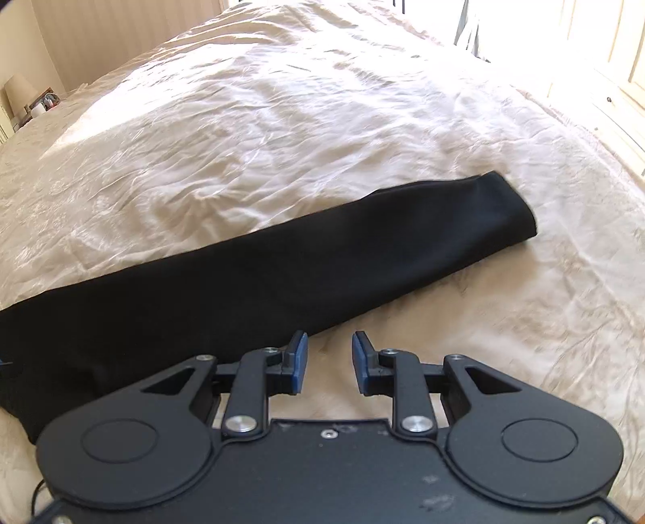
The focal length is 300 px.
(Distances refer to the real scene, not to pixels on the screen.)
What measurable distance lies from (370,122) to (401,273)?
24.7 cm

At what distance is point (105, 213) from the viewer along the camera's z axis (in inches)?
13.54

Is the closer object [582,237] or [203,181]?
[582,237]

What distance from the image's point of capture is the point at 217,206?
1.046 feet

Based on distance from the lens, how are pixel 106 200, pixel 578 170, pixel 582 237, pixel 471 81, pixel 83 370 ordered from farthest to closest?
pixel 471 81 → pixel 106 200 → pixel 578 170 → pixel 582 237 → pixel 83 370

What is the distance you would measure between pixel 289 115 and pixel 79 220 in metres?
0.373

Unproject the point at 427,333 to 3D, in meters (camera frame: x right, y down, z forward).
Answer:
(0.077, 0.055, 0.226)

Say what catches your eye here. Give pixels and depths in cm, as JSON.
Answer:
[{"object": "pants", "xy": [282, 274], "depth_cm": 25.7}]

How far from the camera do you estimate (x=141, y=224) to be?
32.5 centimetres

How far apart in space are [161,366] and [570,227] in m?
0.438

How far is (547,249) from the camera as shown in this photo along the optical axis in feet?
0.830

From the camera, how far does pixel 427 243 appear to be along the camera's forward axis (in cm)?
25.8

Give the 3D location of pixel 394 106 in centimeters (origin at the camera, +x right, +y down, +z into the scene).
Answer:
(9.9, -24.8, 41.6)

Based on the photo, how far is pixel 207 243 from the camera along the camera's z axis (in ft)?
0.992

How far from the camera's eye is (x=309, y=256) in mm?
264

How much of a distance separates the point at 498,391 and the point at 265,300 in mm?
203

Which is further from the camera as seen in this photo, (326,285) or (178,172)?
(178,172)

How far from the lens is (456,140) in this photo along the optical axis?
0.356 metres
